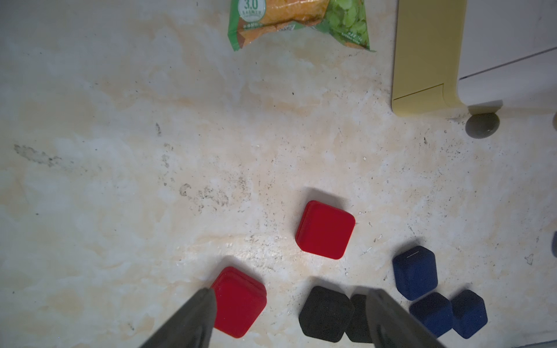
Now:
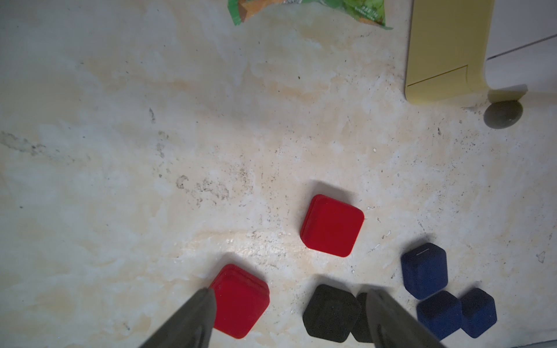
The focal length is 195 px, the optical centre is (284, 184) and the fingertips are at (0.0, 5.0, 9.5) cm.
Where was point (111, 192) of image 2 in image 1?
[120, 200]
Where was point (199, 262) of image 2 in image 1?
[200, 264]
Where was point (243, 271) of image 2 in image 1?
[241, 273]
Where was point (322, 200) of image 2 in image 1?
[316, 205]
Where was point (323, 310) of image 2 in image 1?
[318, 311]
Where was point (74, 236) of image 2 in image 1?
[84, 240]
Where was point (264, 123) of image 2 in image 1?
[261, 135]
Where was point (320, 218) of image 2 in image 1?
[314, 222]
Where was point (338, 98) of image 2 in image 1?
[329, 111]
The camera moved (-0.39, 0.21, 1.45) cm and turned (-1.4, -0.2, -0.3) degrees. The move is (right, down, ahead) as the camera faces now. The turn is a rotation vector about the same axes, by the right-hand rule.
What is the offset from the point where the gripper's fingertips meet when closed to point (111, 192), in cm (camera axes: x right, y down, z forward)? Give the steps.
Same point in image 1: (120, 200)
Lens distortion: small
With the camera's turn undone = (120, 200) rotated by (1.4, 0.2, 0.3) degrees = (121, 194)
Shift in x = 121 - 111 = 10 px
Pixels from centre = 121 - 284 = -163 px
Depth = (focal length × move right - pixels from centre × move ahead) / shift = (195 × (-0.39) - (-163) × 1.45) / 10 = (-76.05 - (-236.35)) / 10 = 160.3 / 10 = 16.0 cm
Right of the camera = (x - centre x) × depth / focal length = (111 - 284) × 16.0 / 195 = -14.2 cm
Down from the camera = (y - centre y) × depth / focal length = (192 - 184) × 16.0 / 195 = 0.7 cm
Offset = (right, down, depth) - fingertips = (-14.2, 0.7, 16.0) - (0.0, 5.0, 9.5) = (-14.2, -4.3, 6.5) cm
Would closing now pinch that exact spot? no
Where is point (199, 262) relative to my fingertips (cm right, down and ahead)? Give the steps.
Same point in image 1: (200, 264)
Lens distortion: small
With the camera's turn undone = (200, 264) rotated by (1.4, 0.2, 0.3) degrees = (201, 258)
Shift in y = 258 - 262 = -4 px, too small to triangulate
Depth ≈ 19.8 cm
Right of the camera ≈ -8.7 cm
Down from the camera ≈ 7.4 cm
Offset = (right, down, depth) - fingertips = (-8.7, 7.4, 19.8) - (0.0, 5.0, 9.5) = (-8.7, 2.4, 10.3) cm
Would closing now pinch that exact spot? no
